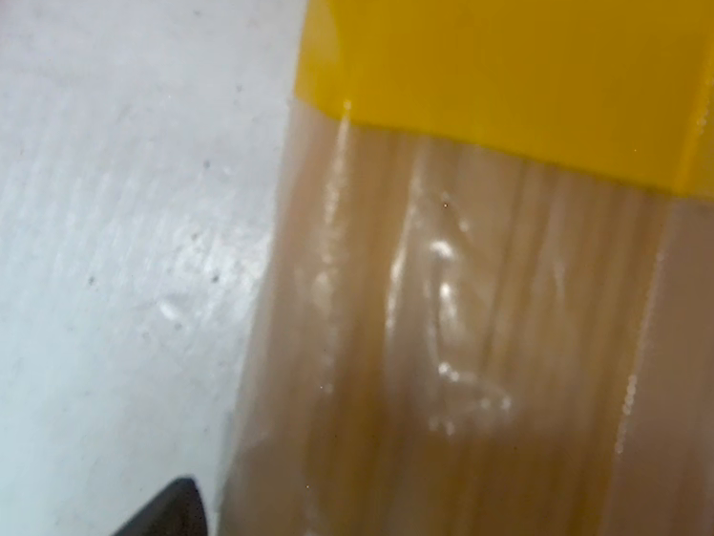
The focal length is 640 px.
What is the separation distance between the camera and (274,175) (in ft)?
0.319

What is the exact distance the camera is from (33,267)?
0.111m

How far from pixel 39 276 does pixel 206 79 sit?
0.128ft

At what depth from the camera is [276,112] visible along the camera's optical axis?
95 mm

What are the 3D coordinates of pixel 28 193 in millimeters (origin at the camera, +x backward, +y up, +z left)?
(-108, 12, 47)

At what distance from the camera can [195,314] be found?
107mm

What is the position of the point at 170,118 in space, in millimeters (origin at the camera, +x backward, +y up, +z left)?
(-99, 21, 26)

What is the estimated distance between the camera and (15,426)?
12.0 cm

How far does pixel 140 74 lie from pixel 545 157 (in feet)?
0.208

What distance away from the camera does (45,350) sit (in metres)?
0.115

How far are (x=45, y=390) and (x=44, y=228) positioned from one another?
0.079 feet

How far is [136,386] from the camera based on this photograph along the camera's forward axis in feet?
0.370

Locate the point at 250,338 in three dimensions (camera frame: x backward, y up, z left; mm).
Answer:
(-106, -9, 15)

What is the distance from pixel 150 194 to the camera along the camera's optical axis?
103 mm

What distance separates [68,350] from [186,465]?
0.081 ft

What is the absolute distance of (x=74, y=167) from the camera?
105 mm
